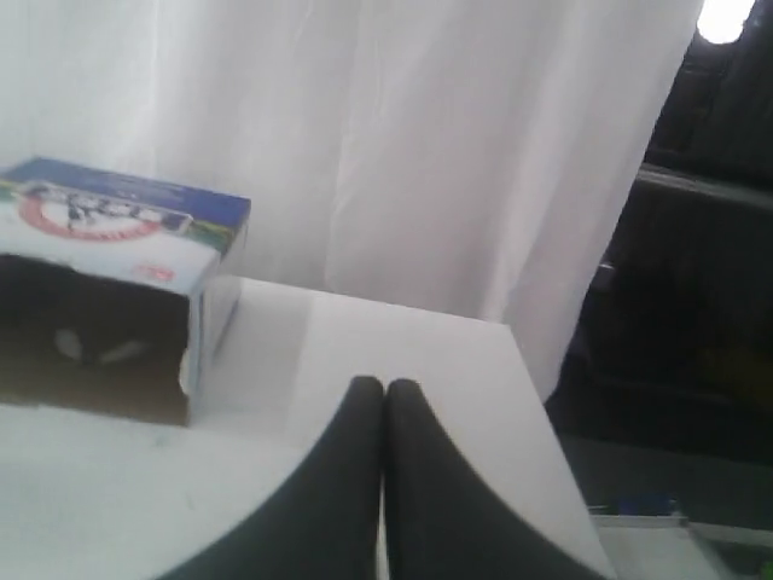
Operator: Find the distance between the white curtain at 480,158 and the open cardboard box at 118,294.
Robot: 502 mm
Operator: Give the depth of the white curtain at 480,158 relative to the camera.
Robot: 804 mm
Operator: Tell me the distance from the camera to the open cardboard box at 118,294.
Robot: 471 mm
